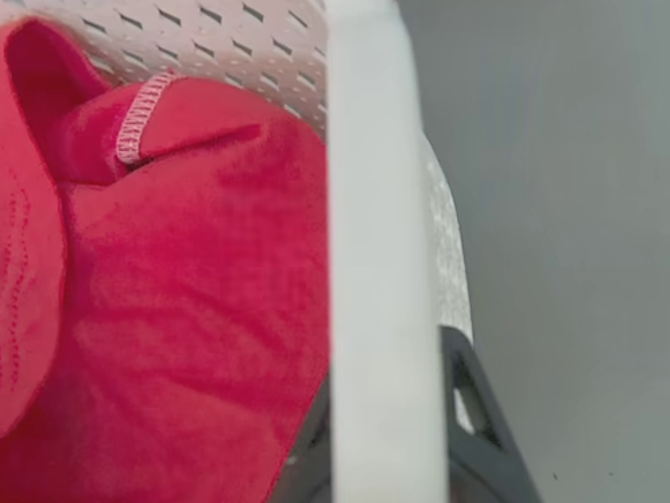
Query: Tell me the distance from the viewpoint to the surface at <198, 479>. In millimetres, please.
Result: 163
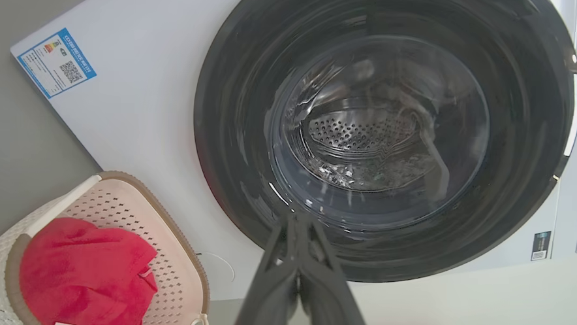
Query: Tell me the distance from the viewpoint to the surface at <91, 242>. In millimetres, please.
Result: 437
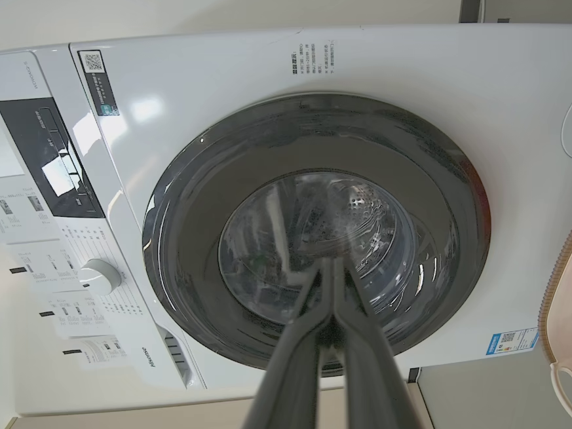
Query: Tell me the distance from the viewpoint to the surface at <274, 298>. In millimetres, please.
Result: 533
